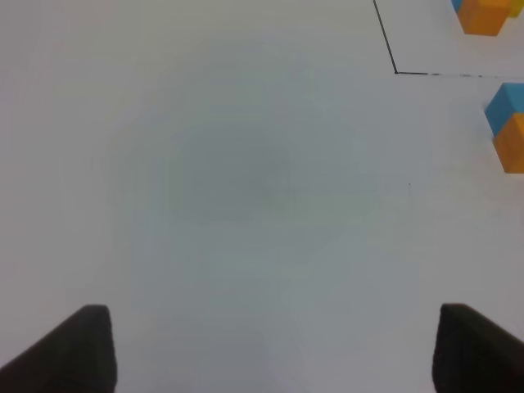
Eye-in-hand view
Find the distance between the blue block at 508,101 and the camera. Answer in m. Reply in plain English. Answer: Maybe 0.473 m.
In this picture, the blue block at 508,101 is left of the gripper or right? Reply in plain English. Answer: Should be right.
